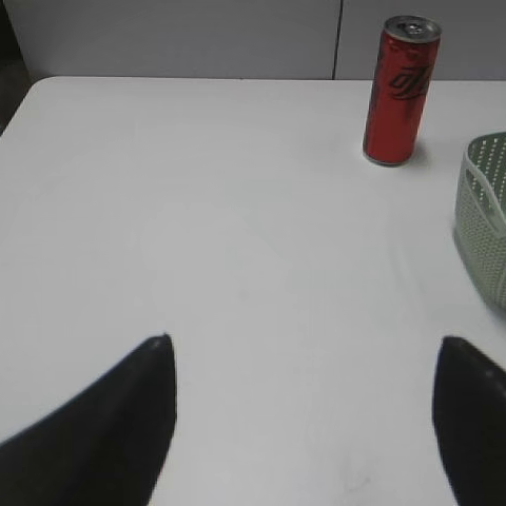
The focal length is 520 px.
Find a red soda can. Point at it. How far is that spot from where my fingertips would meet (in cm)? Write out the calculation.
Where the fingertips would meet: pixel (301, 372), depth: about 12.0 cm
Red soda can: pixel (401, 91), depth: about 50.0 cm
Forward = object depth - fingertip depth = 50.0 - 12.0 = 38.0 cm
Right of the fingertips: about 10.2 cm
Down from the fingertips: about -17.1 cm
Total distance = sqrt(forward^2 + right^2 + down^2) = sqrt(38.0^2 + 10.2^2 + (-17.1)^2) = 42.9 cm
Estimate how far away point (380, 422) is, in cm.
35.6
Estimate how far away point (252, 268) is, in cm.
45.1
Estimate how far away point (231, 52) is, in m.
0.68
